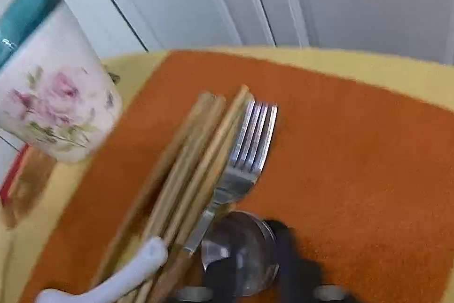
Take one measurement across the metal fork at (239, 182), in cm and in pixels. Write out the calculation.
Real size ≈ 1.9 cm
Edge pixels: (221, 174), (251, 188)
Size in the image = sqrt((251 - 221)^2 + (188 - 174)^2) = 33 px
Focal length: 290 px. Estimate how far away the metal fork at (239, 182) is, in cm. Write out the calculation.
Distance = focal length * real size / size in the image = 290 * 1.9 / 33 = 16.7 cm
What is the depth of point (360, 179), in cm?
14.2
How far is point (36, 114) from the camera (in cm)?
16.7
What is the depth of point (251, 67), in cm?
21.2
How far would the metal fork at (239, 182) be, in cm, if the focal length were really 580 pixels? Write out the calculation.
Distance = focal length * real size / size in the image = 580 * 1.9 / 33 = 33.4 cm
